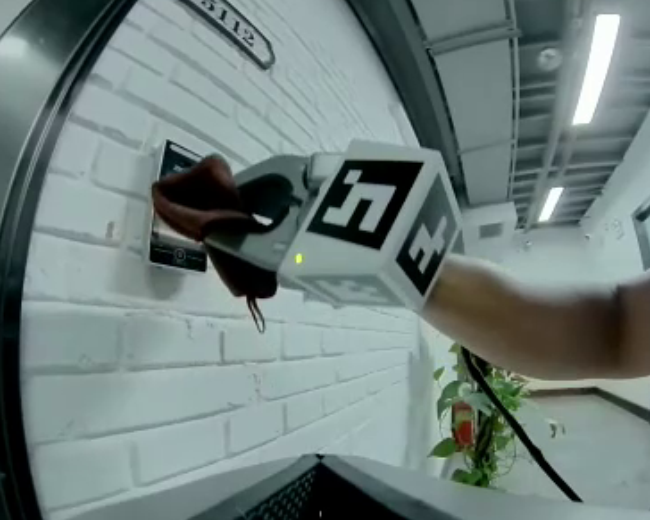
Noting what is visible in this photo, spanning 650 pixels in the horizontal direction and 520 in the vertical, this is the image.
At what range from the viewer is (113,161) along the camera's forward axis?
258 millimetres

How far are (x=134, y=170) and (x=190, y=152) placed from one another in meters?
0.071

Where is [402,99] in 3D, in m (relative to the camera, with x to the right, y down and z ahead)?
(0.730, -1.571, 2.497)

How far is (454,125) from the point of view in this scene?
234.6 cm

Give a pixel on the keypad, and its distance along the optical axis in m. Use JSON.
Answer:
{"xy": [170, 249], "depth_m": 0.274}

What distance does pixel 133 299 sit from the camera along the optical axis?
248 mm

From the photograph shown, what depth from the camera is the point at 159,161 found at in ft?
0.947

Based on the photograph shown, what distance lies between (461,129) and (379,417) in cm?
261.8

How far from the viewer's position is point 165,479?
207 millimetres

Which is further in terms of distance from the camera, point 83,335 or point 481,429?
point 481,429

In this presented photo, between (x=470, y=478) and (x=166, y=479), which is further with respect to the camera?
(x=470, y=478)

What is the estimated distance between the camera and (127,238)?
0.849 feet

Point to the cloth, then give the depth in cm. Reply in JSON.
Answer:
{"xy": [195, 199], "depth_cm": 19.9}

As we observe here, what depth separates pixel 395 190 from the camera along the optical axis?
13.0 centimetres

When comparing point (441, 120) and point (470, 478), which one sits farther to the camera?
point (441, 120)

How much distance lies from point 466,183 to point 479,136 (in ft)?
2.847

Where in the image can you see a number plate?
(227, 20)

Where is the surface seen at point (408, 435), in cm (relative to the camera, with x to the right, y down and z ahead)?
(37.8, 75.4, 99.2)

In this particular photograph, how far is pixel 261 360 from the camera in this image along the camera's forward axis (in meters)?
0.386

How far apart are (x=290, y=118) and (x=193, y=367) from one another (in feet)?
1.811
